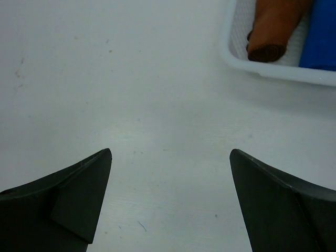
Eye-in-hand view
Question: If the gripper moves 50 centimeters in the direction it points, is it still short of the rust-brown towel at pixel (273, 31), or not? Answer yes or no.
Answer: no

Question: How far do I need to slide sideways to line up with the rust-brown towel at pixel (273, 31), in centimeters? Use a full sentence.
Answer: The arm's lateral step to align the jaws with the rust-brown towel at pixel (273, 31) is 14.8 centimeters to the right.

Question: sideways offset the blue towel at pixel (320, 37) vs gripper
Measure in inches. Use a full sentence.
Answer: Measured sideways from the fingers, the position of the blue towel at pixel (320, 37) is 8.4 inches to the right.

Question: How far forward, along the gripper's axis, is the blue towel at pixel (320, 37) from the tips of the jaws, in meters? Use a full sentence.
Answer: In the gripper's forward direction, the gap from the tips to the blue towel at pixel (320, 37) measures 0.205 meters.

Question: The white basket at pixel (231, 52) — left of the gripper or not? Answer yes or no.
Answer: no

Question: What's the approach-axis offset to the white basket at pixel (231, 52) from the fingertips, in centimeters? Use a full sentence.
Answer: The approach depth from the fingertips to the white basket at pixel (231, 52) is about 18.5 centimeters.

